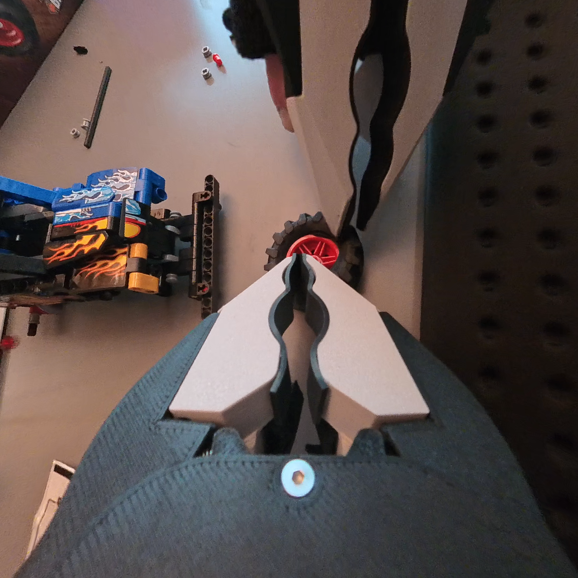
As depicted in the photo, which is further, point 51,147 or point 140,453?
point 51,147

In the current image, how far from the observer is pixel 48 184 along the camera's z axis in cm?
27.0

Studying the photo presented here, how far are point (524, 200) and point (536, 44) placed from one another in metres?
0.09

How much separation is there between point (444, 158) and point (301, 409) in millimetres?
159

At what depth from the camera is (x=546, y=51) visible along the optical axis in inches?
5.41

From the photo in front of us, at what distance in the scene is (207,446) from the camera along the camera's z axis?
0.195ft

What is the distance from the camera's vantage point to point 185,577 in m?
0.04

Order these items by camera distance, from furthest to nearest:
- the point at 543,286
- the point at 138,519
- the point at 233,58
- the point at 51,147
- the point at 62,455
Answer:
the point at 51,147, the point at 233,58, the point at 62,455, the point at 543,286, the point at 138,519

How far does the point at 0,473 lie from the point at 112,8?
46.3cm

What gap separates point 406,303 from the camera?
14.8 cm

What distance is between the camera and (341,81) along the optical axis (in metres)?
0.10

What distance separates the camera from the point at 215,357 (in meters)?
0.08

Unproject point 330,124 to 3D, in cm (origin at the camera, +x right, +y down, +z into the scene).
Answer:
(1.6, -6.3, 10.4)

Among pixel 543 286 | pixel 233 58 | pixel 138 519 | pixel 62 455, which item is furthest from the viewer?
pixel 233 58

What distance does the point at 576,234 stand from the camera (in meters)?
0.11

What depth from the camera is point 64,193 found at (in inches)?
6.08

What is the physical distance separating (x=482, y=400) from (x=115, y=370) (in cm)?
21.9

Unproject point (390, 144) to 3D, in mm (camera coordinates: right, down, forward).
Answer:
(44, -62, 115)

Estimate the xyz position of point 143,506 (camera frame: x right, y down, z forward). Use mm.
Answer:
(-24, 37, 46)

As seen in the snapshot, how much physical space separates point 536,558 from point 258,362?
0.06 meters

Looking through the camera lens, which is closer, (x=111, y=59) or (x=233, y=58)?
(x=233, y=58)

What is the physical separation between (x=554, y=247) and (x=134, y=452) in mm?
170
